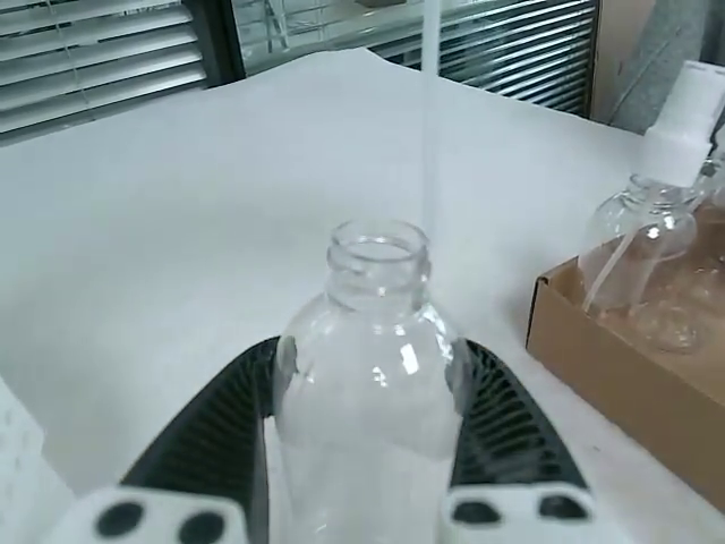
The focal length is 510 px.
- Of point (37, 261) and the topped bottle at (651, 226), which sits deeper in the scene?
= point (37, 261)
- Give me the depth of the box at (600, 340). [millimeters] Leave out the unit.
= 221
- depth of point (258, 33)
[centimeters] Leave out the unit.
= 70.9
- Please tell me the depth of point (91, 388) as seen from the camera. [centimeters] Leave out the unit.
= 26.7
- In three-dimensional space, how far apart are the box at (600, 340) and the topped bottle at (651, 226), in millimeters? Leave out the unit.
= 53
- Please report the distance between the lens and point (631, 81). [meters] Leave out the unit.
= 0.459
